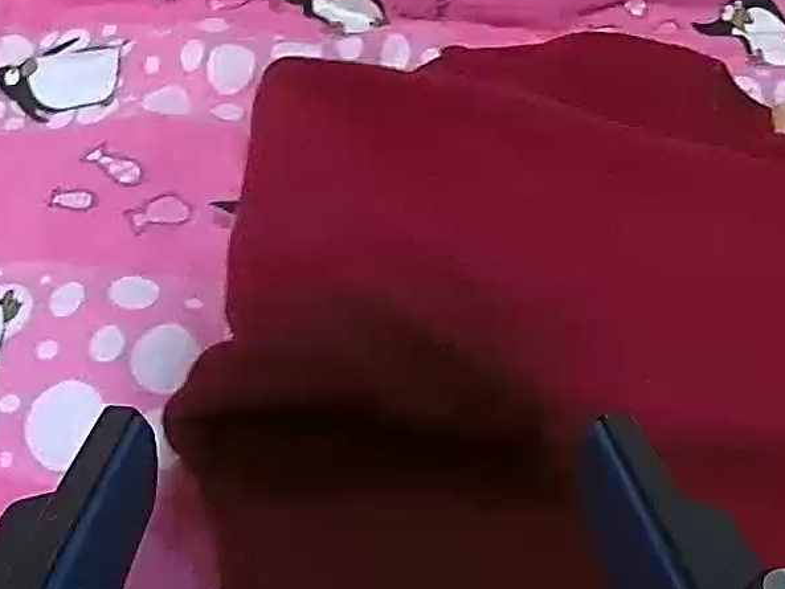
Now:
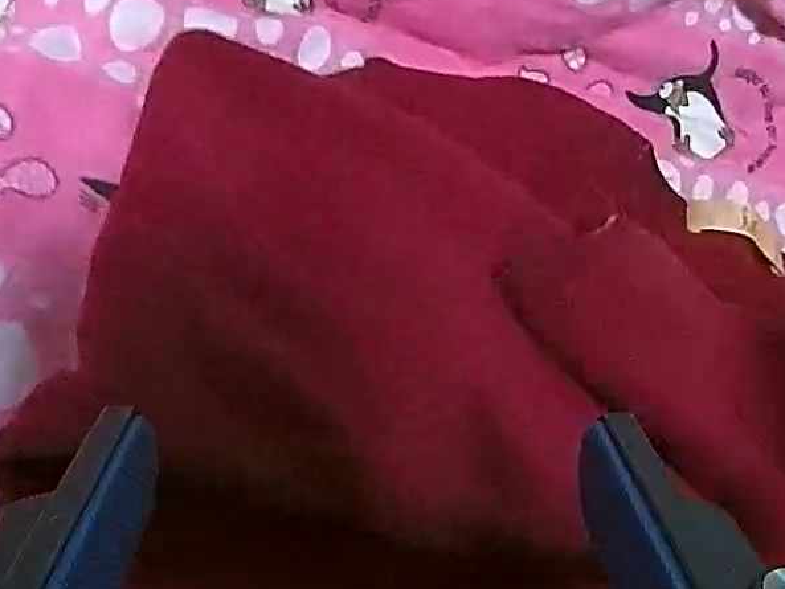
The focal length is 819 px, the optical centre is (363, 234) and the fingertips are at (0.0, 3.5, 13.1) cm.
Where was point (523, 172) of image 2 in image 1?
[601, 111]
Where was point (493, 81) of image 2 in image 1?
[561, 41]
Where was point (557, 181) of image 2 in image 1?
[636, 113]
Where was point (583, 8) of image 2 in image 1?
out of view
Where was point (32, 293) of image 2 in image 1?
[186, 297]
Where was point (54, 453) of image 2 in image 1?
[229, 412]
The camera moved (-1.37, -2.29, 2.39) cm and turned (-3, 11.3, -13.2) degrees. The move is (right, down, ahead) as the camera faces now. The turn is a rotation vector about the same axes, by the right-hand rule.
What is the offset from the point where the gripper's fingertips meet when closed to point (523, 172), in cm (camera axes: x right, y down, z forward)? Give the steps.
Same point in image 1: (601, 111)
Lens distortion: too large to triangulate
Depth by eye ≈ 25.5 cm
Right of the camera = (x - centre x) · depth / focal length = (523 - 363) · 25.5 / 819 = 5.0 cm
Down from the camera = (y - centre y) · depth / focal length = (172 - 234) · 25.5 / 819 = -1.9 cm
Offset = (right, down, depth) - fingertips = (5.0, -1.9, 25.5) - (0.0, 3.5, 13.1) = (5.0, -5.4, 12.4) cm
Between the fingers? no
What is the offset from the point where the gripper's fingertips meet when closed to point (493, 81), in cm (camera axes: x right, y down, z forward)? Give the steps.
Same point in image 1: (561, 41)
Lens distortion: too large to triangulate
Depth by eye ≈ 27.6 cm
Right of the camera = (x - centre x) · depth / focal length = (493 - 363) · 27.6 / 819 = 4.4 cm
Down from the camera = (y - centre y) · depth / focal length = (81 - 234) · 27.6 / 819 = -5.2 cm
Offset = (right, down, depth) - fingertips = (4.4, -5.2, 27.6) - (0.0, 3.5, 13.1) = (4.4, -8.7, 14.5) cm
Between the fingers? no
